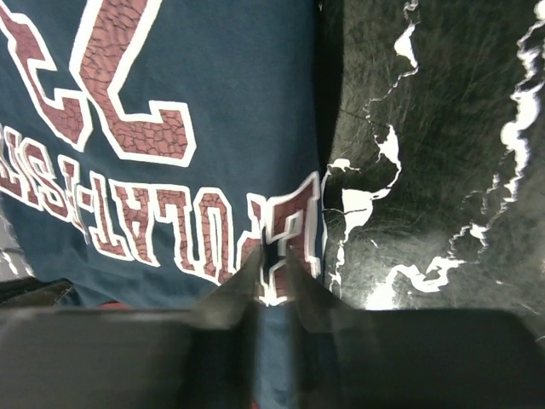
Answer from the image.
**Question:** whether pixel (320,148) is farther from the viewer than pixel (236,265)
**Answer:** nope

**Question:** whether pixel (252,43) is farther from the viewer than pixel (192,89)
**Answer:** nope

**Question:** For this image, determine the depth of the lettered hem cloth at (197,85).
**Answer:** Around 0.130 meters.

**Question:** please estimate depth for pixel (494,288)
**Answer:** Approximately 0.131 meters.

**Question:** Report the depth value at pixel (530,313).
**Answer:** I'd estimate 0.129 meters.

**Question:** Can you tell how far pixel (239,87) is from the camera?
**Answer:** Maybe 0.122 meters.

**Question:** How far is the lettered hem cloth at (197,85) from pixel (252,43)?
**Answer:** Roughly 0.030 meters.

